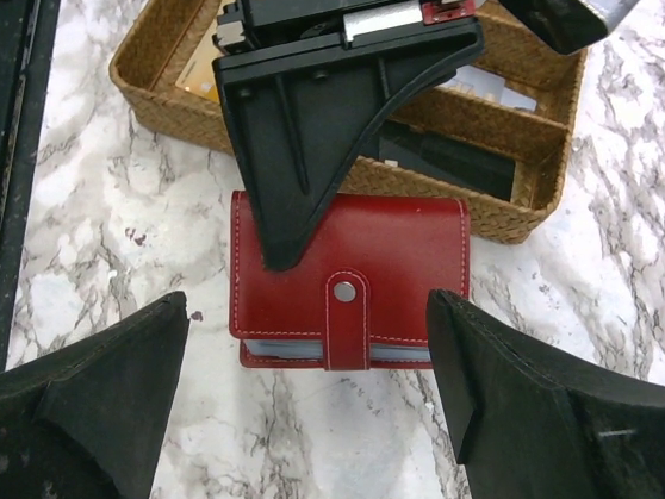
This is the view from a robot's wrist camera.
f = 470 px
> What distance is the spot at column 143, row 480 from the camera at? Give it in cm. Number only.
11
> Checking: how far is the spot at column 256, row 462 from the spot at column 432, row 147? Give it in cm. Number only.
29
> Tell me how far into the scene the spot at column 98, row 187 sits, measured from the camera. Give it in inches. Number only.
15
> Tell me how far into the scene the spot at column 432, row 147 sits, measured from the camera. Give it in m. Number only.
0.40
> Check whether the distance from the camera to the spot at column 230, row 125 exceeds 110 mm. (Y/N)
Y
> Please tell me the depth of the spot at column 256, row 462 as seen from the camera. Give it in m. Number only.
0.33
